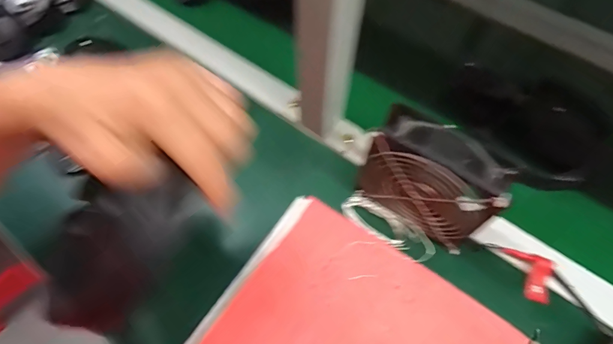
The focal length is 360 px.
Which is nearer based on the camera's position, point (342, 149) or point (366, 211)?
point (366, 211)

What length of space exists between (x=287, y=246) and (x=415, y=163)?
14.7cm

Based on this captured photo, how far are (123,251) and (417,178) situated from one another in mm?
299

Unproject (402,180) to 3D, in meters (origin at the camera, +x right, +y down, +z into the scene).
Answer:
(0.087, 0.007, 0.328)

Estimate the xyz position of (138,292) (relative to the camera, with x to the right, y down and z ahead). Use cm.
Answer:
(-17.9, 12.9, 38.9)

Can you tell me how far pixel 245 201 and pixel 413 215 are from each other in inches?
10.43

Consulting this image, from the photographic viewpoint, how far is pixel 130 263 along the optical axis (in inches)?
14.92

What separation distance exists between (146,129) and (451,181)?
0.234 metres

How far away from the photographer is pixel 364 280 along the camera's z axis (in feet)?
1.134

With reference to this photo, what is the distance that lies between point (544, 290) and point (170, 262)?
1.264ft

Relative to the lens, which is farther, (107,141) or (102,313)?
(102,313)

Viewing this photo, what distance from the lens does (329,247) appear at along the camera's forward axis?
1.187 feet

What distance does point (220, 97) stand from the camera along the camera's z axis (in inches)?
7.94

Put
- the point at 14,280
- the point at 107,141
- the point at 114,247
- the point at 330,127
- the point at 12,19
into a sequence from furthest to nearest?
the point at 12,19, the point at 330,127, the point at 114,247, the point at 14,280, the point at 107,141

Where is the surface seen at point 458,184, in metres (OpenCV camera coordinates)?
(0.125, 0.010, 0.299)

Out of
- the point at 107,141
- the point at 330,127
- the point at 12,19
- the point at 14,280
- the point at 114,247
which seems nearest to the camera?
the point at 107,141

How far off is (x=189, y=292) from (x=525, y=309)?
358 mm

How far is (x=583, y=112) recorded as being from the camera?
1.447 ft

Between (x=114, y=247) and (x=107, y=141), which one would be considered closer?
(x=107, y=141)

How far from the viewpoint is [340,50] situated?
34.3cm

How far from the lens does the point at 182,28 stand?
0.484 m

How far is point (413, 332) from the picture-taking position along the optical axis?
32.2cm

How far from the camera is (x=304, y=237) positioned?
1.194 feet
